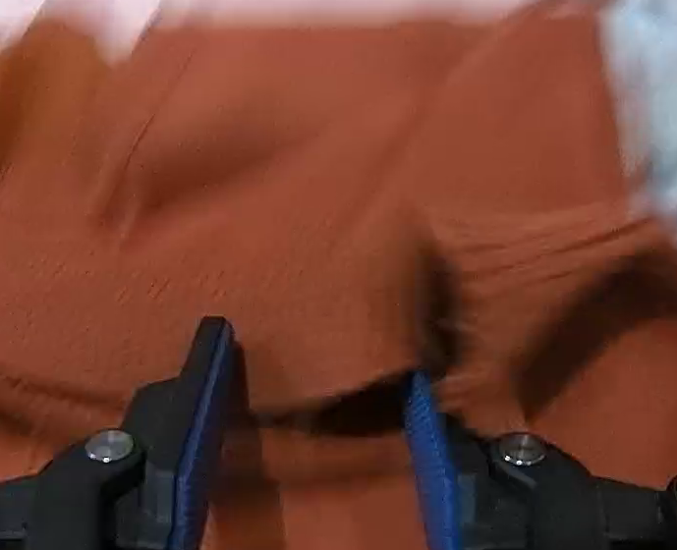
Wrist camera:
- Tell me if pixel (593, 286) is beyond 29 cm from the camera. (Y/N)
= N.
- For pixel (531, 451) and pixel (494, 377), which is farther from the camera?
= pixel (494, 377)
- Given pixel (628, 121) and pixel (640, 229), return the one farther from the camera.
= pixel (628, 121)
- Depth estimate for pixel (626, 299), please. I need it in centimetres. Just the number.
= 11.8
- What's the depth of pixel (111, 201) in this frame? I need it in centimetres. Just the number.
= 18.1
